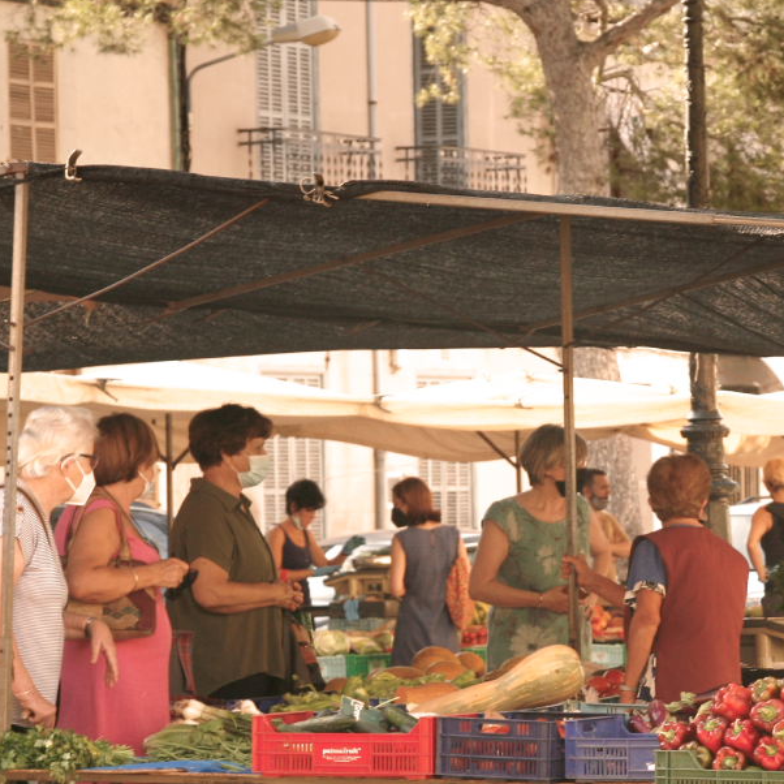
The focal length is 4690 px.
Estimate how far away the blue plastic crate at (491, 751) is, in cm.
1341.1
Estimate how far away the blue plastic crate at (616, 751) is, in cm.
1329.9
